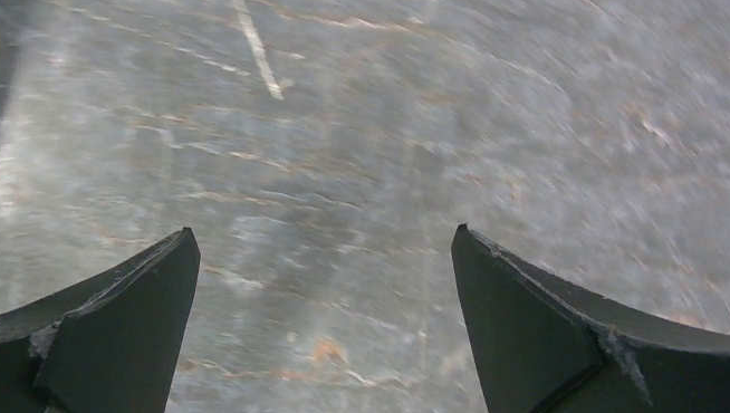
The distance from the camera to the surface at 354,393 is 26.3 centimetres.
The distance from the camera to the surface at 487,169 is 27.9 centimetres.
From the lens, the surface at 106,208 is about 21.8 centimetres away.
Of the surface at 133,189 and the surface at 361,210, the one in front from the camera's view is the surface at 133,189.
